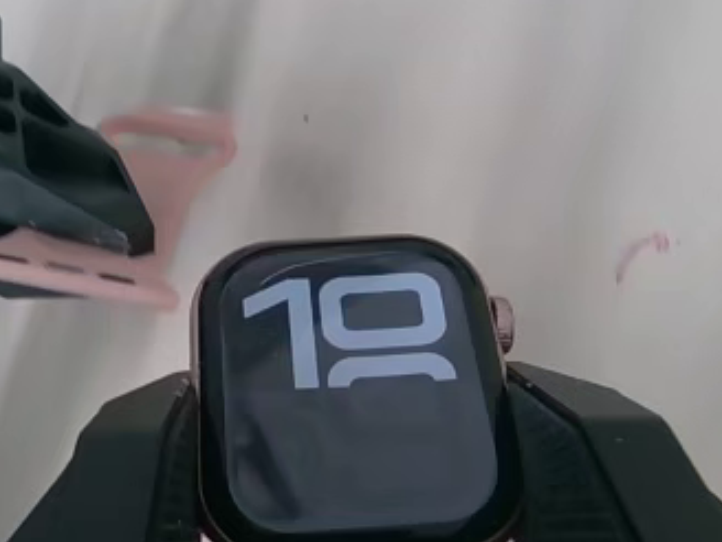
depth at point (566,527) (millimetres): 80
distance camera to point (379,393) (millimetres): 93
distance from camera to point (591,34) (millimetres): 175
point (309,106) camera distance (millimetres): 228
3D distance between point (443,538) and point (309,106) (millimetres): 160
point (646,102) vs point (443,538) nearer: point (443,538)
